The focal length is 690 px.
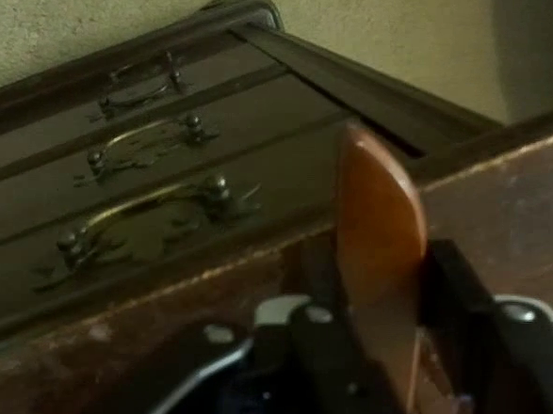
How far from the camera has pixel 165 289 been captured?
19.2 cm

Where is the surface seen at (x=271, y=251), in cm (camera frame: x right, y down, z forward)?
(-0.1, 1.2, 19.3)

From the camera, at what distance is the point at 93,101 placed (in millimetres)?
645

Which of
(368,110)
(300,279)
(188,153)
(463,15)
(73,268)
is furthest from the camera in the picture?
(463,15)

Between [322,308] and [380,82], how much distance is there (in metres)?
0.277

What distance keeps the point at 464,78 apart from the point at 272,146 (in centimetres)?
78.2

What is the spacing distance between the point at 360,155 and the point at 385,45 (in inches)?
34.50

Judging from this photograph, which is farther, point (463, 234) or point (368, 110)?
point (368, 110)

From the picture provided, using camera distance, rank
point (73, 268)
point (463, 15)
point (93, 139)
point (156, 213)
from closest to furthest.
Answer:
point (73, 268) < point (156, 213) < point (93, 139) < point (463, 15)

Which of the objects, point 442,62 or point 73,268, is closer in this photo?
point 73,268

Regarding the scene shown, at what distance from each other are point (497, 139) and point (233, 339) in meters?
0.122

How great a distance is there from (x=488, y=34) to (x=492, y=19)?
22 millimetres

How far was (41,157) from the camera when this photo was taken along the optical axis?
1.618 feet

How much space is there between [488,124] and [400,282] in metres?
0.124

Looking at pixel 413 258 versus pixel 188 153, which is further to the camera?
pixel 188 153

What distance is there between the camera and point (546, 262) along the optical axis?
213mm

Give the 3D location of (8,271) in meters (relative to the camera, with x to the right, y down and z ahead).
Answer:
(-0.109, 0.026, 0.278)

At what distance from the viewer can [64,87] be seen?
0.793 m

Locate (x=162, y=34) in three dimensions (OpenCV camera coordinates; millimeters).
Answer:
(-137, -207, 822)

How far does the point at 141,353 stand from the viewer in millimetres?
196

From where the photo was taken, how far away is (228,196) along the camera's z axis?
275mm

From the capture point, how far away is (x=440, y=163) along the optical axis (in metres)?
0.203

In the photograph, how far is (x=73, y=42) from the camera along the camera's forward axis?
2.983 feet
